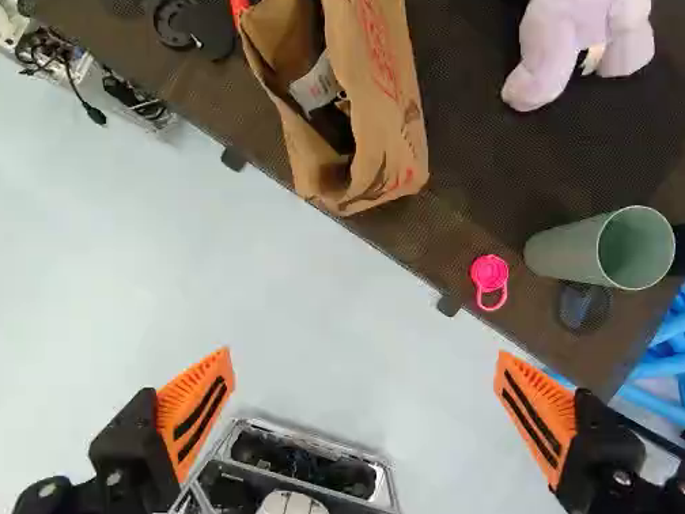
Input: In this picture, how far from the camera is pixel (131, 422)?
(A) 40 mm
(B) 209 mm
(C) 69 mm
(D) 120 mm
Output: (D)
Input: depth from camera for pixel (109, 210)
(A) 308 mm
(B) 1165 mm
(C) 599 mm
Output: (B)
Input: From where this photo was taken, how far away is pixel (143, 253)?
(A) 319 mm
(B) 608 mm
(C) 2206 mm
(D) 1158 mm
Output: (D)
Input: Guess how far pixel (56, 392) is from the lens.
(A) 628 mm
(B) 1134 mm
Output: (B)
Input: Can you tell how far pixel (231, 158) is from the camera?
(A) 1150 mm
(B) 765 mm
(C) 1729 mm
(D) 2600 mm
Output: (A)
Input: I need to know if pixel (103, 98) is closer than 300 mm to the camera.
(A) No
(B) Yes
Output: (A)
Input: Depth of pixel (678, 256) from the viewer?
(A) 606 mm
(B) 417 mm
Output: (B)
